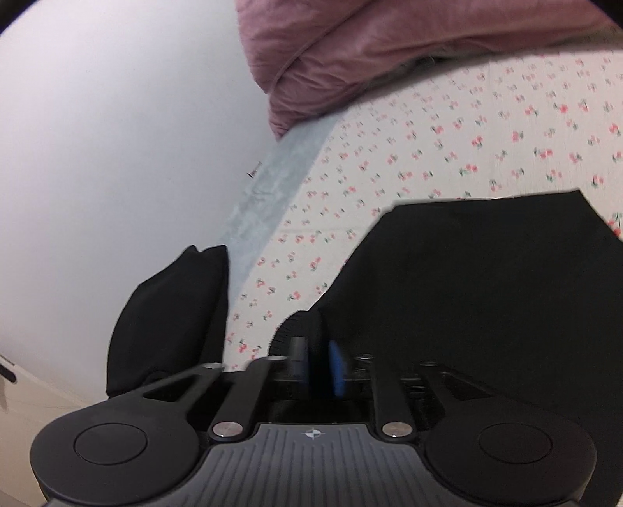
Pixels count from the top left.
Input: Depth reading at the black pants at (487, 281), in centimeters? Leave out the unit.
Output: 15
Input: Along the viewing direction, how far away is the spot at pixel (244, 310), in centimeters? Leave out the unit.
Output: 35
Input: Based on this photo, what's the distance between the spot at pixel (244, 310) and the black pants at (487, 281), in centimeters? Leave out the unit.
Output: 28
